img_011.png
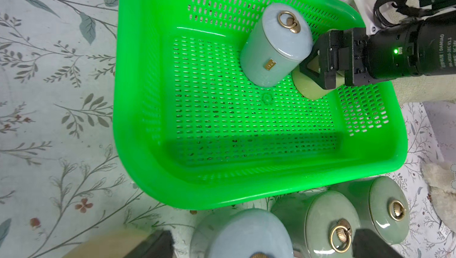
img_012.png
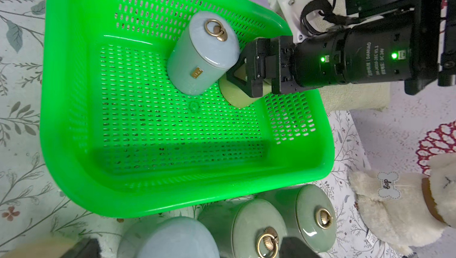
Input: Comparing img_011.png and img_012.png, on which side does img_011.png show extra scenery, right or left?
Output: Left.
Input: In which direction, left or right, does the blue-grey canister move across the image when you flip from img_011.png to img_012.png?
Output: Left.
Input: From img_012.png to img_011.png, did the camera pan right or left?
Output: Left.
